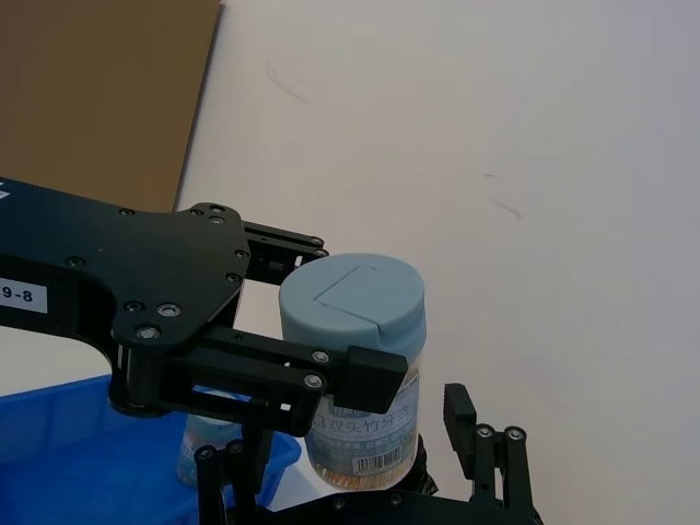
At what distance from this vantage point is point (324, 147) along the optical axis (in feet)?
1.879

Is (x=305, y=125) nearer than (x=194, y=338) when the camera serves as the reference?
No

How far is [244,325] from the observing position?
2.222 ft

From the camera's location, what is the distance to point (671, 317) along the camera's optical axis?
33.2 centimetres

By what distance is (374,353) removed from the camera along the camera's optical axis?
0.120 metres

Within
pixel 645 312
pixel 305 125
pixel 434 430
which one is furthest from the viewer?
pixel 305 125

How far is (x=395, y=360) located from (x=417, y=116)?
0.414 m

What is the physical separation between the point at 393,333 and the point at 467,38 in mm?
426

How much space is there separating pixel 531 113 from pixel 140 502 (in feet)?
1.684

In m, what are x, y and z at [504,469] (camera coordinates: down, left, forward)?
(0.063, -0.048, 0.131)

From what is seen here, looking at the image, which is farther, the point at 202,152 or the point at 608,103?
the point at 202,152

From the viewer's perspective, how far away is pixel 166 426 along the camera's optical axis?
0.478m

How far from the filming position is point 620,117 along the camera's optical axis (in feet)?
1.171

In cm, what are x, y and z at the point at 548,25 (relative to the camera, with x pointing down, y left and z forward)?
(-22.0, -18.6, 39.5)

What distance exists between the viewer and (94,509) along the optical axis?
37.3 cm

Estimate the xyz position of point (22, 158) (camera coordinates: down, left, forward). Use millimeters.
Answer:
(-152, 471, 617)

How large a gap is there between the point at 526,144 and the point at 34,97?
0.646 meters

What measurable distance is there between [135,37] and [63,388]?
523 mm

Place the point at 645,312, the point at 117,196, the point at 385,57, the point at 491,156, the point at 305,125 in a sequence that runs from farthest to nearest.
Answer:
1. the point at 117,196
2. the point at 305,125
3. the point at 385,57
4. the point at 491,156
5. the point at 645,312

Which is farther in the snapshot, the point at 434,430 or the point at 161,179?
the point at 161,179

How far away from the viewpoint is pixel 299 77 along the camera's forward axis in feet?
1.985

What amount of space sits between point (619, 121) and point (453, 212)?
164mm

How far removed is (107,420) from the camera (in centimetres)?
43.3
